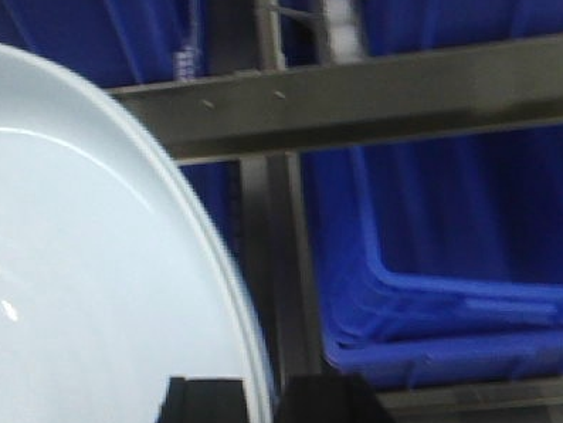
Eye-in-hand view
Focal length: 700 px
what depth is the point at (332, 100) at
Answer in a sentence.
From the lens, the point at (332, 100) is about 602 millimetres away.
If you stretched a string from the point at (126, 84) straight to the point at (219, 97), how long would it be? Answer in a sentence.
The point at (126, 84) and the point at (219, 97) are 76 millimetres apart.
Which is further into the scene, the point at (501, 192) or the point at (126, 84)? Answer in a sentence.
Seen from the camera, of the point at (501, 192) and the point at (126, 84) the further one is the point at (501, 192).
